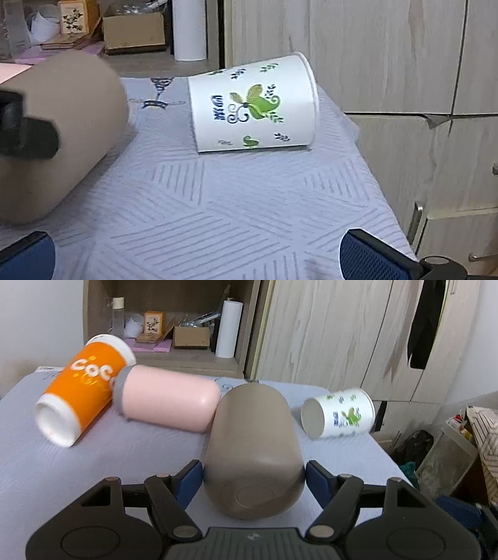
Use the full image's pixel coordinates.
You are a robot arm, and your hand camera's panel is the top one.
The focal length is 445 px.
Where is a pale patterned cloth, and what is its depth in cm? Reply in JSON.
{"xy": [232, 211], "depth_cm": 25.8}
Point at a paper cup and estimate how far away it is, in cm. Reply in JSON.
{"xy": [252, 104], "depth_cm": 29.1}
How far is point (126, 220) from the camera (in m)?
0.251
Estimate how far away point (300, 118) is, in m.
0.290
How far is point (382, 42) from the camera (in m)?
0.649
